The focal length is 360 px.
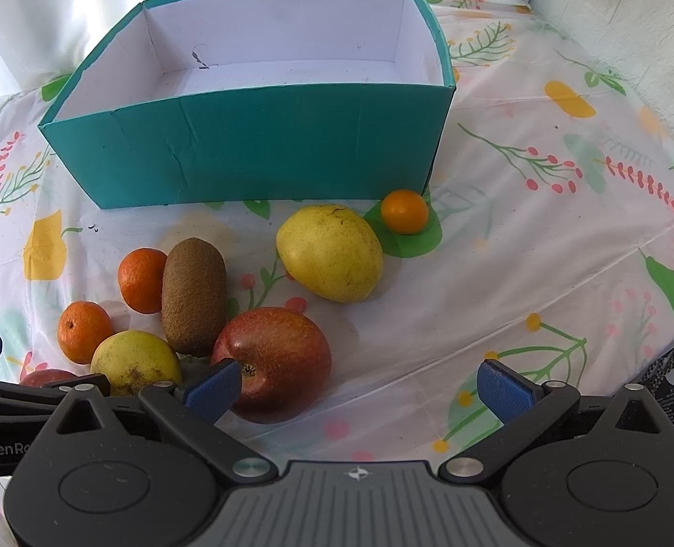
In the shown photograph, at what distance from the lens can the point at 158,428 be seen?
3.00 inches

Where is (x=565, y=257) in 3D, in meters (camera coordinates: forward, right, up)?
(0.253, 0.186, 0.013)

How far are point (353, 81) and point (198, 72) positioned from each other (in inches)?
7.10

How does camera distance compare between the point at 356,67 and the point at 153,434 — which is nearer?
the point at 153,434

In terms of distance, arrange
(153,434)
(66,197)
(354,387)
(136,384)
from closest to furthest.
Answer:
(153,434)
(136,384)
(354,387)
(66,197)

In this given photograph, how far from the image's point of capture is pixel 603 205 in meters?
0.278

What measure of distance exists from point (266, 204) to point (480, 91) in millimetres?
263

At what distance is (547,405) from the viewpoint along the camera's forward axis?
73 millimetres

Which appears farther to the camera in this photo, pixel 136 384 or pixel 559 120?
pixel 559 120

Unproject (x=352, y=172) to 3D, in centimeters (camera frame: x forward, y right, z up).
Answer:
(24.1, 1.0, 6.9)

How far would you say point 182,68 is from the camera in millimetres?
351

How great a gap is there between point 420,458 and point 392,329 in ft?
0.281

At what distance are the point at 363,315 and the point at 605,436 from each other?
0.185 m

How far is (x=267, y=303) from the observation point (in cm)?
23.8

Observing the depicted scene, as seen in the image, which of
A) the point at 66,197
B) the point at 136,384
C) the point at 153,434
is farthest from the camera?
the point at 66,197

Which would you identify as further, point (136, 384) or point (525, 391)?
point (136, 384)

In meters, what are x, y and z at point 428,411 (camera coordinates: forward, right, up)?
(0.208, 0.056, -0.086)

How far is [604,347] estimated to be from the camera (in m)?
0.221

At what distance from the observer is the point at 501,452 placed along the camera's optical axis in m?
0.058

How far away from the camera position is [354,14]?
0.301 meters

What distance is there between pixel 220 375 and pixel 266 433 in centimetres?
10.9

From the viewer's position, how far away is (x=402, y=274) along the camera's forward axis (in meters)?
0.246

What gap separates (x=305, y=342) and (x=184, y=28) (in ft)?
1.180
